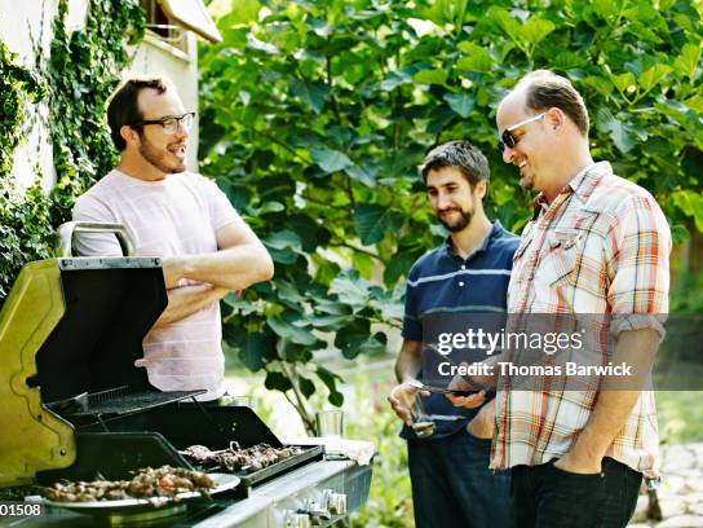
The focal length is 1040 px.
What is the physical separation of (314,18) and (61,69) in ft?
5.42

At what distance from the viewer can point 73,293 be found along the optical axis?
2.54 metres

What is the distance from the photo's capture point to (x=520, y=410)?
2568 millimetres

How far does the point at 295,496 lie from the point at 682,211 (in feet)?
11.9

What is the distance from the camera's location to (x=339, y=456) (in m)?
3.00

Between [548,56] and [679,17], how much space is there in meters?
0.63

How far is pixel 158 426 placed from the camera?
2.91 m

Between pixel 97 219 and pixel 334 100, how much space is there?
2116 mm

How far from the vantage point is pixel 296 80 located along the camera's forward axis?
4.76m

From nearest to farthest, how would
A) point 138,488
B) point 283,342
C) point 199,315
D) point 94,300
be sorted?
point 138,488 → point 94,300 → point 199,315 → point 283,342

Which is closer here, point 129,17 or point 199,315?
point 199,315

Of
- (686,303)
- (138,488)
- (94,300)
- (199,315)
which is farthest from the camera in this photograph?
(686,303)

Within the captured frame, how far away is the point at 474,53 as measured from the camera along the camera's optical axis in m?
4.21

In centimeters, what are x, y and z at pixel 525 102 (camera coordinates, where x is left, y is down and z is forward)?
(-44, -40, 262)

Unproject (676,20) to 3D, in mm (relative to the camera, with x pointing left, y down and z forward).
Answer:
(-1403, -1051, 4504)

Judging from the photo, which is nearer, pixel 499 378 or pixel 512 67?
pixel 499 378

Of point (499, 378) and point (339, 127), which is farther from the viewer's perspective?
point (339, 127)

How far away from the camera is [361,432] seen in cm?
681

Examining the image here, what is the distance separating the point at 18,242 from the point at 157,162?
469 millimetres

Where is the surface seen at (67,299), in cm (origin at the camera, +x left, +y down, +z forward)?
(68, 9, 250)

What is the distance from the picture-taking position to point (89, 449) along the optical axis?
2.34 meters

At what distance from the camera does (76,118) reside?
344 centimetres

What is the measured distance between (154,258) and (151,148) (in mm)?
536
